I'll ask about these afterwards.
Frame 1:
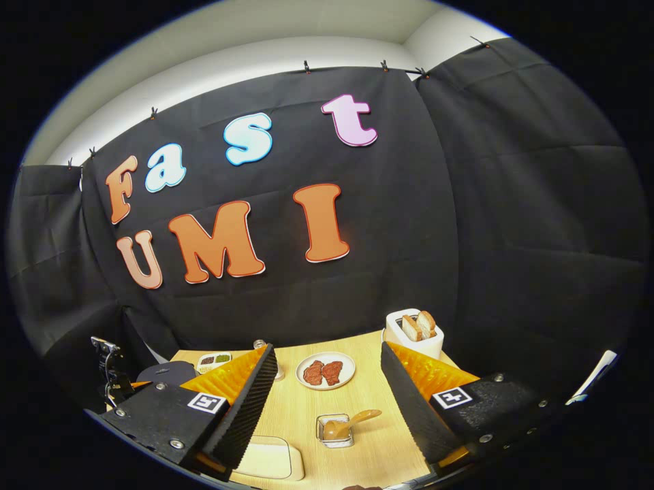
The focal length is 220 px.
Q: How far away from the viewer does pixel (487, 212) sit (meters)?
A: approximately 0.633 meters
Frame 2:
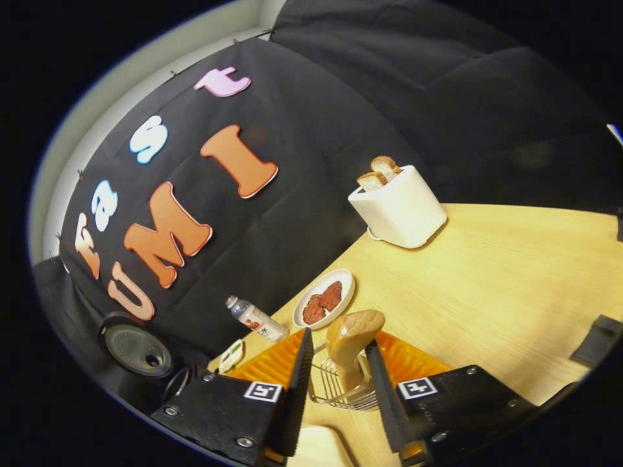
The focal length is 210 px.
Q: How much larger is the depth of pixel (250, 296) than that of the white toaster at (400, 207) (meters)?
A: approximately 0.340 meters
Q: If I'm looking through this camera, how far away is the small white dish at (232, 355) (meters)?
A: approximately 0.591 meters
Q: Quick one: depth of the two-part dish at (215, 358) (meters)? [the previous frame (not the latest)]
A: approximately 0.731 meters
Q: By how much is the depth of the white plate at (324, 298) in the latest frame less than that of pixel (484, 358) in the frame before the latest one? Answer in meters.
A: 0.148 meters
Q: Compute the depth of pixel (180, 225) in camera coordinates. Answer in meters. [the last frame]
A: approximately 0.627 meters
